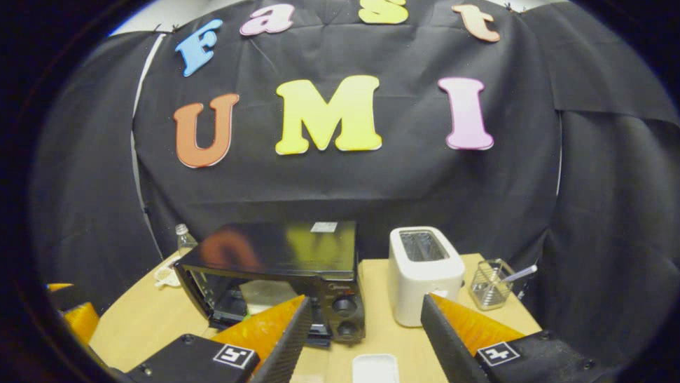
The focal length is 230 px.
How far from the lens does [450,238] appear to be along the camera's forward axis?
2.323ft

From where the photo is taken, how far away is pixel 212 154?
758 mm

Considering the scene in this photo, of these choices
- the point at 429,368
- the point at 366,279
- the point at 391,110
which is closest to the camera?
the point at 429,368

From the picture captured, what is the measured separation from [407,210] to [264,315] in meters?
0.65

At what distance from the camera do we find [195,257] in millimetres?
344

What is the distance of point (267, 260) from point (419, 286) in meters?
0.26

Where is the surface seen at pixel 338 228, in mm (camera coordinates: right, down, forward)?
(-3, 89, 476)

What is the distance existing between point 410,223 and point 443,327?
0.66m

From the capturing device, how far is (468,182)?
66.7 centimetres

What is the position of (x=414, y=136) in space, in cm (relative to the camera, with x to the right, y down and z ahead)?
(23.1, -20.2, 67.1)

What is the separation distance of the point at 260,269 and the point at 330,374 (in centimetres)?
24.2

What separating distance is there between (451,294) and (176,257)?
902 millimetres

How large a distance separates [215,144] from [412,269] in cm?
80.6

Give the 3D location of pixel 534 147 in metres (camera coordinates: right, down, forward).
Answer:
(0.730, -0.217, 0.606)

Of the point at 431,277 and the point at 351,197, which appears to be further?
the point at 351,197

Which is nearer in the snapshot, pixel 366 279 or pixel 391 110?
pixel 366 279

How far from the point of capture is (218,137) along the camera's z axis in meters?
0.74

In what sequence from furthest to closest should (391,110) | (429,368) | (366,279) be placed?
(391,110) > (366,279) > (429,368)

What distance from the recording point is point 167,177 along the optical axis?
0.80 meters

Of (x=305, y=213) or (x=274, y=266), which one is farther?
(x=305, y=213)

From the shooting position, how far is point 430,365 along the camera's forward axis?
25.9cm

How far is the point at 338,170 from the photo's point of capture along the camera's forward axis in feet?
2.36

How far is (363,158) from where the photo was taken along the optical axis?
0.70 meters
